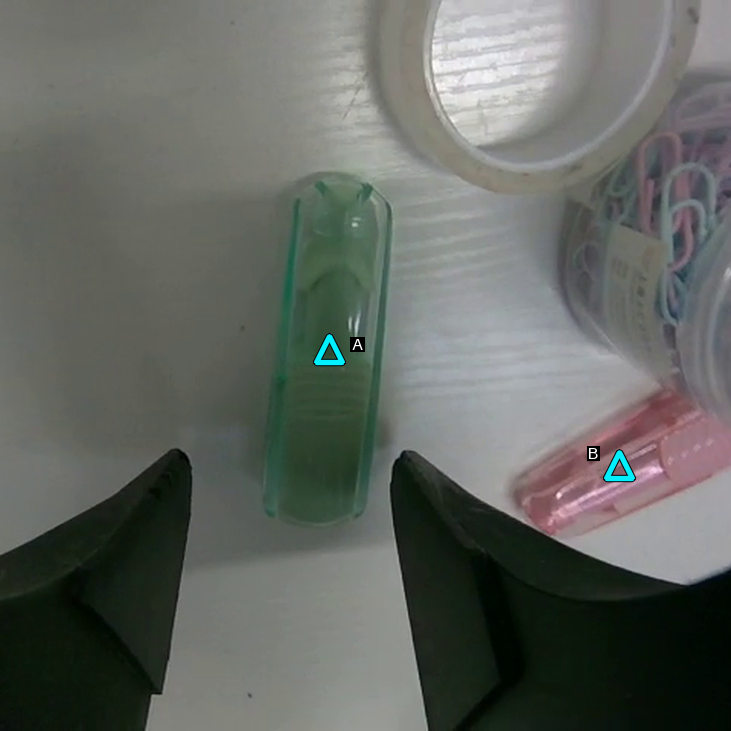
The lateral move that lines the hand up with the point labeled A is 1 cm to the right.
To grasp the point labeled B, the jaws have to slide right.
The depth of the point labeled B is 16 cm.
